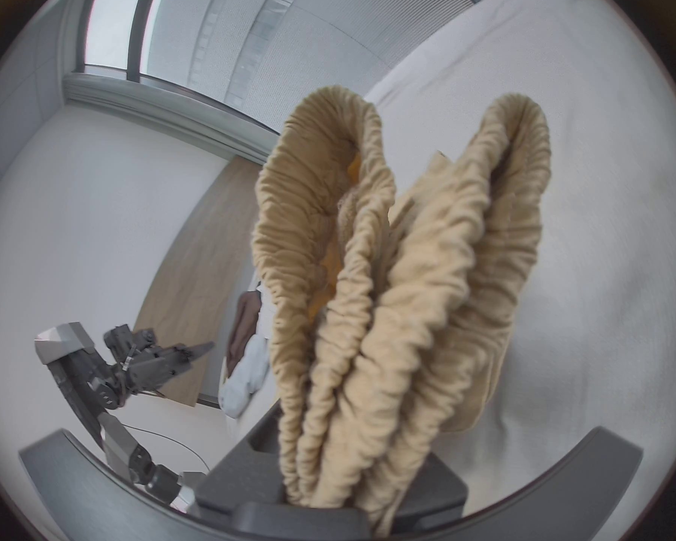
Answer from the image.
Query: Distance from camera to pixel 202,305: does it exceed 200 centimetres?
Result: no
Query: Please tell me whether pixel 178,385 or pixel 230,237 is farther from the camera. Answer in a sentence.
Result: Pixel 230,237 is the farther one.
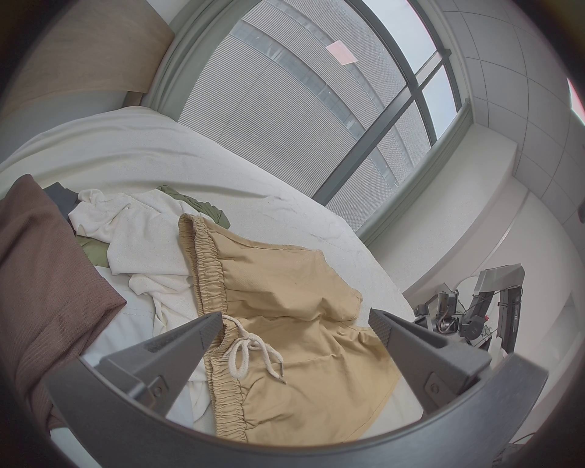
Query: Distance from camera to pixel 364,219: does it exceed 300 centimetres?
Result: no
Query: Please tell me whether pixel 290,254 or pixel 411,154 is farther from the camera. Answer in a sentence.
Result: Pixel 411,154 is the farther one.
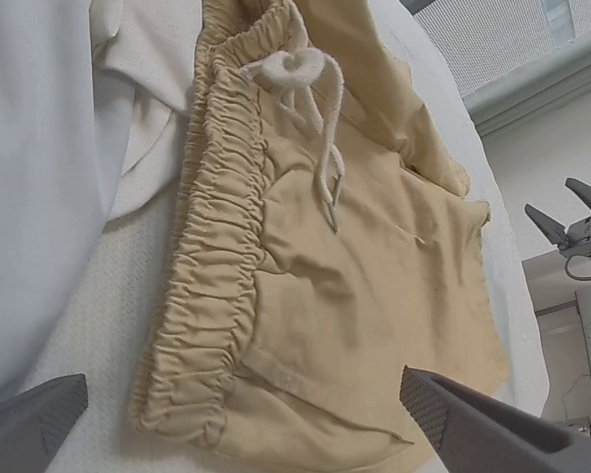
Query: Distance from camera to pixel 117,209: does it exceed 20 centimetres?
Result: no
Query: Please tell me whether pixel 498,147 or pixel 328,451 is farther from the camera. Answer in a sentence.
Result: Pixel 498,147 is the farther one.
